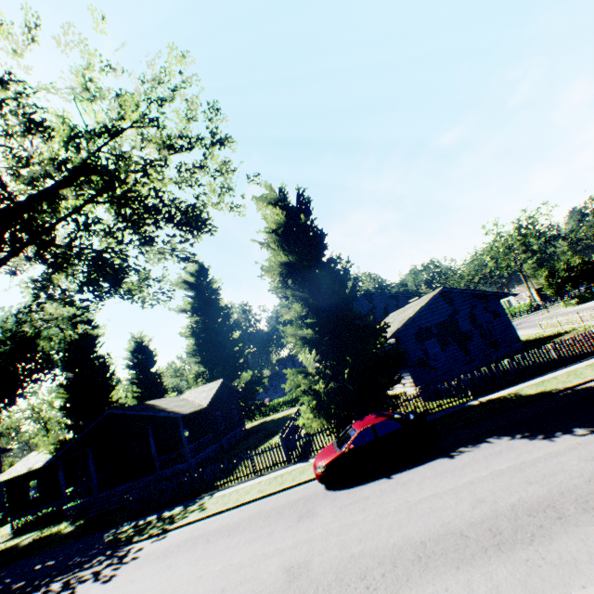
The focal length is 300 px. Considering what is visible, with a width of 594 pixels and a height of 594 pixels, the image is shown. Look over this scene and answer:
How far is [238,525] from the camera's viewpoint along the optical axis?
10789 millimetres

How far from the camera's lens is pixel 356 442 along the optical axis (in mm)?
11453

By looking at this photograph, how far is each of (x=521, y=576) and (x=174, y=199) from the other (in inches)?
421

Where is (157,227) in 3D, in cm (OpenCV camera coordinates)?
(-291, -144, 618)

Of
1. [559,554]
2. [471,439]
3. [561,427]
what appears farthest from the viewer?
[471,439]

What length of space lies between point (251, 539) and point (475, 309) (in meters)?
21.0

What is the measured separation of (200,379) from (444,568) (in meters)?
38.3

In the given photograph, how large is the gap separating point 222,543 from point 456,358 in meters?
17.8

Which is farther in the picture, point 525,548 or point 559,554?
point 525,548

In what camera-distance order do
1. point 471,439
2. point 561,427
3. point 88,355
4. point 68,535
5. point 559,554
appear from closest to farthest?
point 559,554 < point 561,427 < point 471,439 < point 68,535 < point 88,355

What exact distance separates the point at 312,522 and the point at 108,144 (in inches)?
448

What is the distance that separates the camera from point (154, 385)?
41.3 metres

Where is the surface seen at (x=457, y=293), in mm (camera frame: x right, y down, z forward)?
(12163, -247, 22562)

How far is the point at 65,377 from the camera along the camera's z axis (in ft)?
107

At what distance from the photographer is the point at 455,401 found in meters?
16.0

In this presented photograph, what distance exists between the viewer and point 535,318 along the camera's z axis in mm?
47188

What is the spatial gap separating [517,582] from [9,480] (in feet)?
133

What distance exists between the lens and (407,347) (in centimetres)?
2011

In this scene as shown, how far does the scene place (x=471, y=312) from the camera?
22.3 m

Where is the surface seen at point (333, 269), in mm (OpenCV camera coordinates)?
(2112, -1577, 17109)

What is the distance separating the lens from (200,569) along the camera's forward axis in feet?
28.7

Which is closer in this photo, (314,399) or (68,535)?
(314,399)

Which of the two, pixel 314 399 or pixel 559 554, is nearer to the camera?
pixel 559 554
